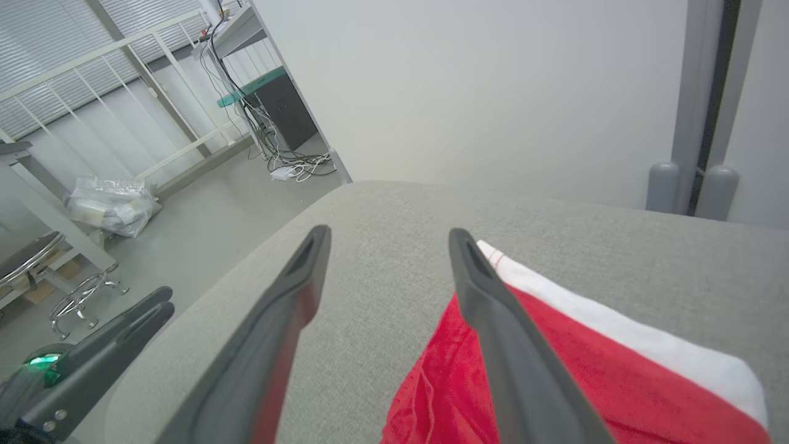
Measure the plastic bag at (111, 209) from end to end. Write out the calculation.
True span ≈ 36.9 cm
Edge pixels: (105, 230), (120, 179)
Span in the image = sqrt((120 - 105)^2 + (230 - 179)^2) = 53 px
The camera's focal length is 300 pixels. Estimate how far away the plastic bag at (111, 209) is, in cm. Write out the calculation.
Depth = focal length * true span / span in the image = 300 * 36.9 / 53 = 208.9 cm
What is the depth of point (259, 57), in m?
2.230
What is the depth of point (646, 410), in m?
0.155
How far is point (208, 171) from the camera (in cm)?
256.3
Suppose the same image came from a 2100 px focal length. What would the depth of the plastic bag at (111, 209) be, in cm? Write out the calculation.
Depth = focal length * true span / span in the image = 2100 * 36.9 / 53 = 1462.1 cm
